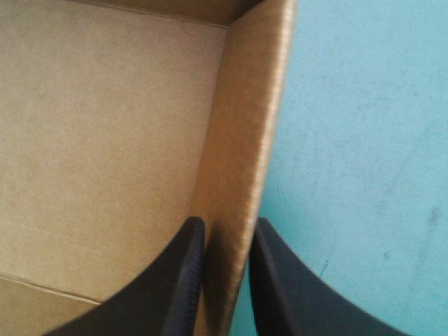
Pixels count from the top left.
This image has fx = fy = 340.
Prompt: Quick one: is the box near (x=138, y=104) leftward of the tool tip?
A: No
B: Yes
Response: B

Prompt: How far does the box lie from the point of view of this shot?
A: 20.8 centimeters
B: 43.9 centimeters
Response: A

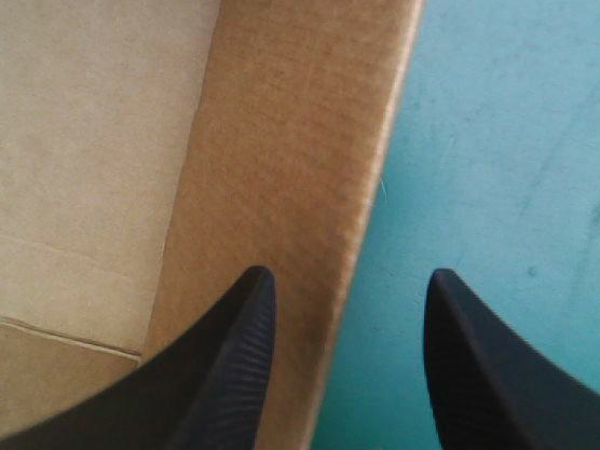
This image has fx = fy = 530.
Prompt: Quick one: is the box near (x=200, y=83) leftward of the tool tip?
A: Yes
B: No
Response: A

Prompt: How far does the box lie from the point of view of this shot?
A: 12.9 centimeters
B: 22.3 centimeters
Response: B

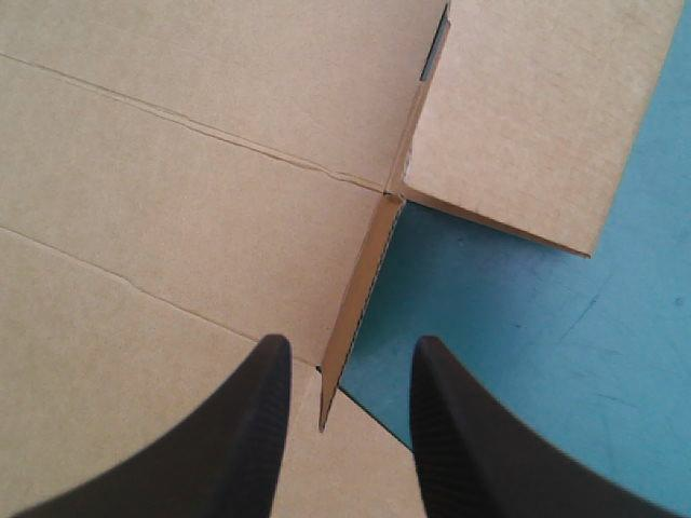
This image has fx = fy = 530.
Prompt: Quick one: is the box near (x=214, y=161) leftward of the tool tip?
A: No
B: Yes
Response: B

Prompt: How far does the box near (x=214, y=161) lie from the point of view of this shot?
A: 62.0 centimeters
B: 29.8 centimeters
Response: B

